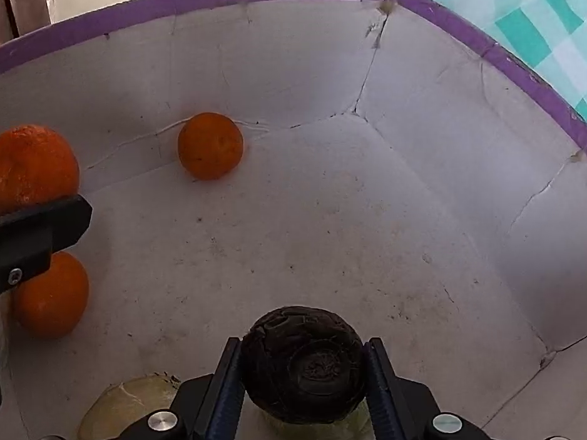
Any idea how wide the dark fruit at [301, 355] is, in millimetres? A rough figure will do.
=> 35 mm
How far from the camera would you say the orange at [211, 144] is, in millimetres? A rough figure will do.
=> 217 mm
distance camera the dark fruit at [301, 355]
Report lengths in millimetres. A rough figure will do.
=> 109 mm
